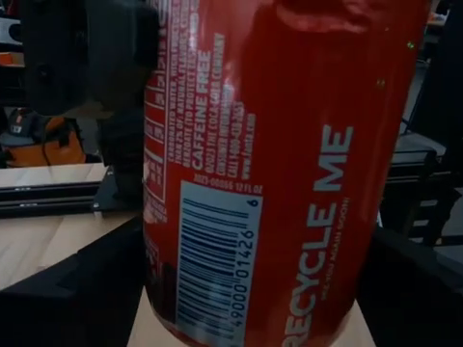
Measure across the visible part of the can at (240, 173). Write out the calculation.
Actual size ≈ 5.8 cm
Opposite edges: (145, 173), (386, 173)
Size in pixels = 386 - 145 = 241 px
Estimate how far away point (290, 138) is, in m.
0.06
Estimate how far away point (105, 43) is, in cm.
7.7
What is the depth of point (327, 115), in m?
0.06
